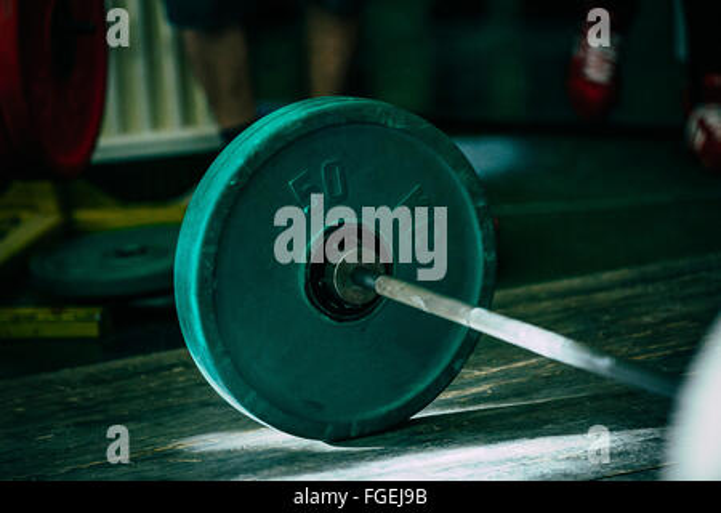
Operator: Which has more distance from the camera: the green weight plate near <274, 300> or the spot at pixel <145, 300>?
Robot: the spot at pixel <145, 300>
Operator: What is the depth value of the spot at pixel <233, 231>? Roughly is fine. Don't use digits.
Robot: one hundred ninety-six centimetres
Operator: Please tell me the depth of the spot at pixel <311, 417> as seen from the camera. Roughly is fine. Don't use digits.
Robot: two hundred three centimetres
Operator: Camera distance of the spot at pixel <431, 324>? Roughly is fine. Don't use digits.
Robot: two hundred nine centimetres
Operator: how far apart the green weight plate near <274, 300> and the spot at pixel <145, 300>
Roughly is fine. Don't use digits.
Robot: eighty-seven centimetres
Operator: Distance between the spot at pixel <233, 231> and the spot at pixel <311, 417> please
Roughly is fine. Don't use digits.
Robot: thirty centimetres
